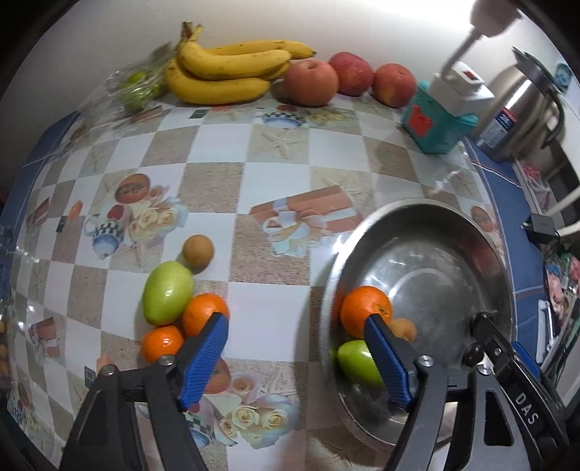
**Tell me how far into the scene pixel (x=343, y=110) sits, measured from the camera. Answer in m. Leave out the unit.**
0.259

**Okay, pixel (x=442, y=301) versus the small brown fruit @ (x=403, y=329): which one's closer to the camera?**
small brown fruit @ (x=403, y=329)

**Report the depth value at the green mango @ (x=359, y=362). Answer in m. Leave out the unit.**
0.136

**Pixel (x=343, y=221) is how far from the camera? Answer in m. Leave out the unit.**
0.203

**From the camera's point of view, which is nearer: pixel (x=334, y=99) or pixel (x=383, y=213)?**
pixel (x=383, y=213)

